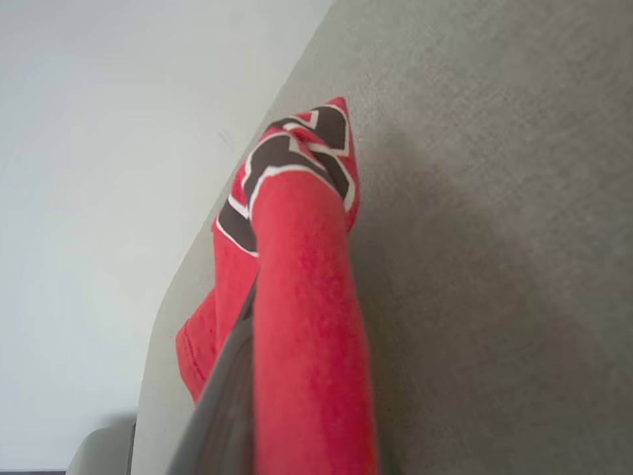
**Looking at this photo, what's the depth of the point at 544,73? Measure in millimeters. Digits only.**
116

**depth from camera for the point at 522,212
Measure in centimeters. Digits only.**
11.0

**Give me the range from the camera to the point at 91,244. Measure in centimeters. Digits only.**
62.8

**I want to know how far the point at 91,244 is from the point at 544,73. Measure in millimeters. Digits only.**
742

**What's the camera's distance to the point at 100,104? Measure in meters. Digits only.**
0.491

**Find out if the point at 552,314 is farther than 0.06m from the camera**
yes

